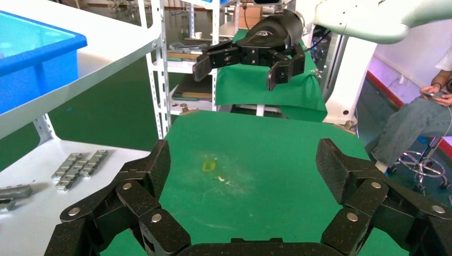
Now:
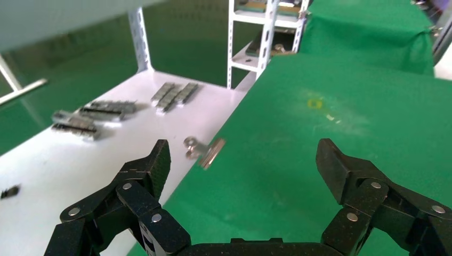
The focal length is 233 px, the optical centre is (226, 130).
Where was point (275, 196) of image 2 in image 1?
out of view
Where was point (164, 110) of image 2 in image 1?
[67, 187]
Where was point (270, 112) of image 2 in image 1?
[166, 183]
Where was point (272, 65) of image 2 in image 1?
[175, 127]
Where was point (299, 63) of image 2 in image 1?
[199, 121]
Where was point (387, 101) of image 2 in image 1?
[272, 152]
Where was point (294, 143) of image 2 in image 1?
[185, 214]
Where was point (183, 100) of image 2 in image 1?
[90, 171]
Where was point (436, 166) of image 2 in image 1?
[303, 213]
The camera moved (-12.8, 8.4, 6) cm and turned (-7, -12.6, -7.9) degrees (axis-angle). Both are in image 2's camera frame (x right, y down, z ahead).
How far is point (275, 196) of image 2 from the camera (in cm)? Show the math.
Same point in image 1: out of view, so can't triangulate
Estimated depth ≈ 35.9 cm
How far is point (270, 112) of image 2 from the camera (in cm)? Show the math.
Same point in image 1: (166, 183)
Lens distortion: small
With the camera's turn undone = (166, 183) rotated by (7, 12.6, 7.9) degrees = (215, 148)
Shift in x = 215 − 270 = -55 px
Pixels from centre = 215 − 226 = -11 px
Depth = (focal length × move right − pixels from centre × move ahead) ÷ shift = (233 × (-12.8) − (-11) × 6) ÷ (-55) = (-2982.4 − (-66)) ÷ (-55) = -2916.4 ÷ (-55) = 53.0 cm
